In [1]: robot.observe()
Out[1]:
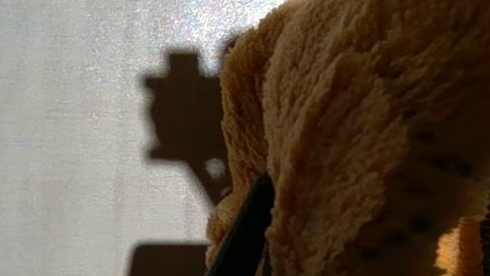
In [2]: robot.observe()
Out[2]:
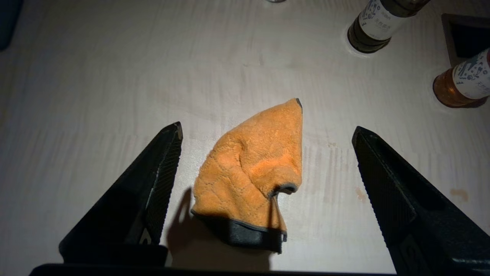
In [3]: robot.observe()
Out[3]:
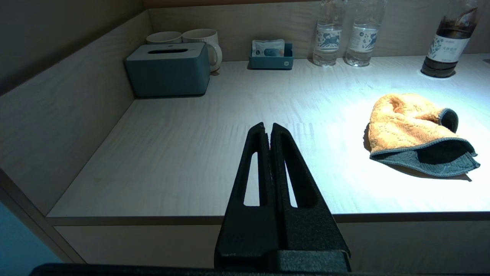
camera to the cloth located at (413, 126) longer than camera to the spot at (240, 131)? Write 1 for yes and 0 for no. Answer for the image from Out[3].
0

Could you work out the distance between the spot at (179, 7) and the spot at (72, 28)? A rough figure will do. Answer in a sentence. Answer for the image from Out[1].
distance from the spot at (179, 7) to the spot at (72, 28) is roughly 3 cm

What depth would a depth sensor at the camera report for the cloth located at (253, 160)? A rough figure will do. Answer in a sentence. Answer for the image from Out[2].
The estimated depth of the cloth located at (253, 160) from the camera is 31 cm.

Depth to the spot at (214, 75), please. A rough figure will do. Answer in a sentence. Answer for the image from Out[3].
The camera is separated from the spot at (214, 75) by 64 cm.

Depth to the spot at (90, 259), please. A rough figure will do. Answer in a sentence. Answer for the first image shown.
Relative to the camera, the spot at (90, 259) sits at a depth of 18 cm.

